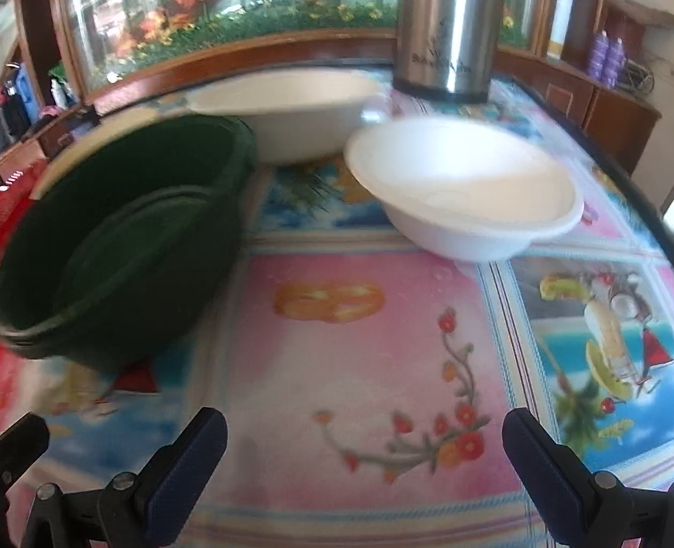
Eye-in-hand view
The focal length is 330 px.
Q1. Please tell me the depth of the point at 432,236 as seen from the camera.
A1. 14.7 centimetres

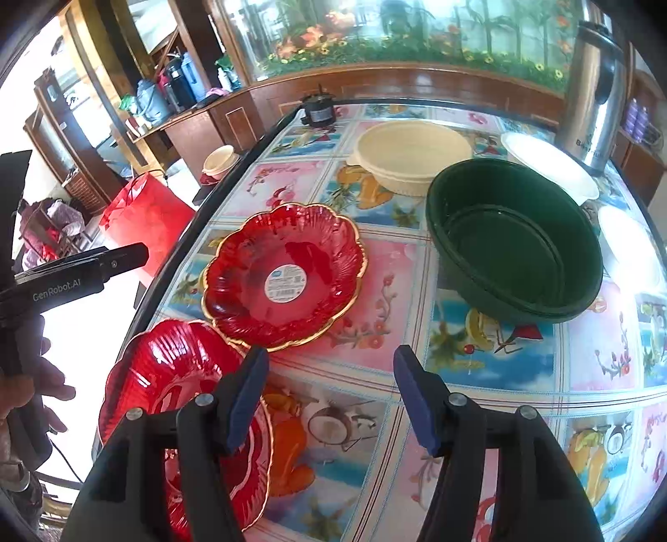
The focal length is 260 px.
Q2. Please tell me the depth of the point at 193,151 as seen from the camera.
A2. 126.3 centimetres

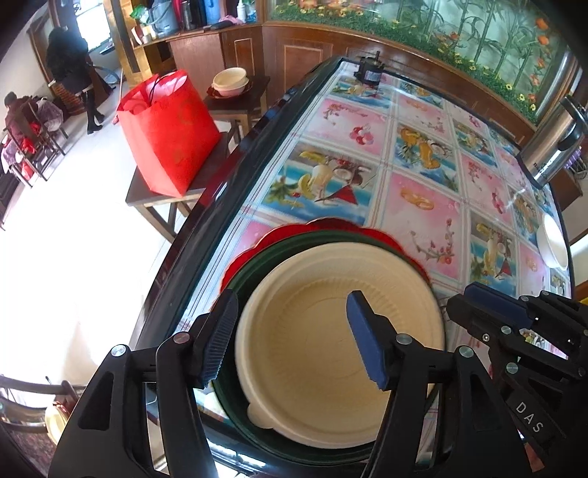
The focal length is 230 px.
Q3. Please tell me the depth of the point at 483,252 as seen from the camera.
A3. 24.2 centimetres

